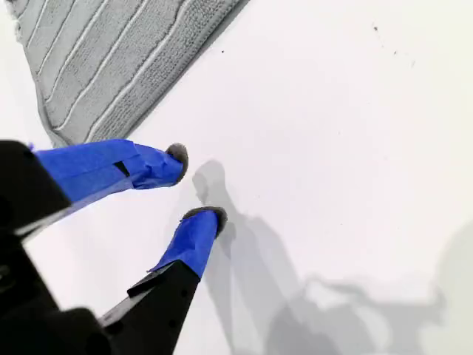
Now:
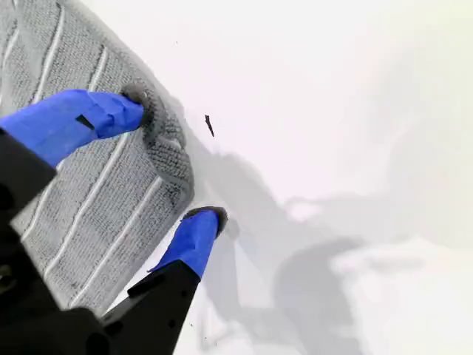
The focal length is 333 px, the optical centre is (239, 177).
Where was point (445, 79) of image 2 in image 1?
out of view
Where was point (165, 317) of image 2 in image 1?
on the gripper
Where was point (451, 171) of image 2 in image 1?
out of view
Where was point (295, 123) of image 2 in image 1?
out of view
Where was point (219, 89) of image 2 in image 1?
out of view
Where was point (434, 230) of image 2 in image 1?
out of view
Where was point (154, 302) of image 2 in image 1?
on the gripper
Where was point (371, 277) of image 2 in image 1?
out of view
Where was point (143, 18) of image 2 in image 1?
out of view
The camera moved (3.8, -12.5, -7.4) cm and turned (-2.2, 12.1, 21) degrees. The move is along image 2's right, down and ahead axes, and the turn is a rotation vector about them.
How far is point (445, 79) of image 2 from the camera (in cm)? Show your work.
Match in image 1: out of view, so can't triangulate
Depth by eye: about 11.0 cm
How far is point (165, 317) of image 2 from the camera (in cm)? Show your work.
Match in image 1: it moves with the camera, so can't triangulate
Depth by eye: about 9.3 cm
